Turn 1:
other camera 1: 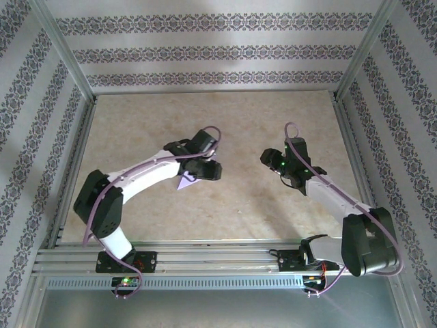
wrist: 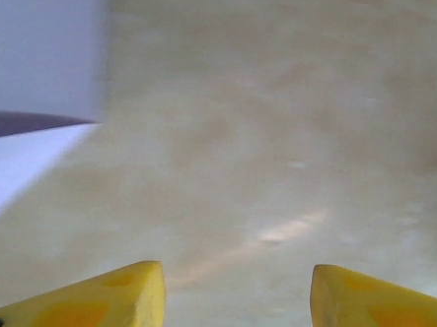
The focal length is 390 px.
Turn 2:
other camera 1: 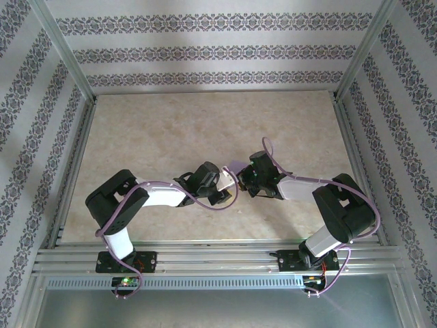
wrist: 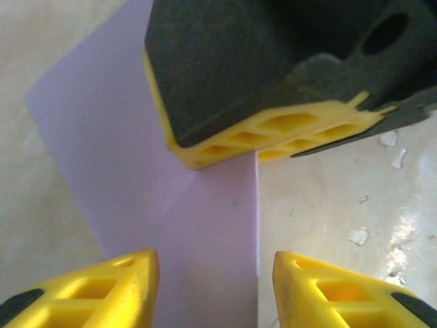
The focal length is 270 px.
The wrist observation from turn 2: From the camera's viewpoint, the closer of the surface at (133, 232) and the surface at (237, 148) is the surface at (237, 148).
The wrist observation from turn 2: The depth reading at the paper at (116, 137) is 13.1 cm.
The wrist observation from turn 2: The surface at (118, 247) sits 11.5 cm from the camera.
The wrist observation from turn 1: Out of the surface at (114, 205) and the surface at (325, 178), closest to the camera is the surface at (114, 205).
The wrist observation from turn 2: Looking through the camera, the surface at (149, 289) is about 8.2 cm away.
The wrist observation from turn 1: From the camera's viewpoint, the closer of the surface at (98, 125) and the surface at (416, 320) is the surface at (416, 320).
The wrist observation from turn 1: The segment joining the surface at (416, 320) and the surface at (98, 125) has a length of 14.3 cm.
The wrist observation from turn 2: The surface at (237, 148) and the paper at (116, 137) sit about 7.7 cm from each other.
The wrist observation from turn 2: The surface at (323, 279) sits 7.0 cm from the camera.
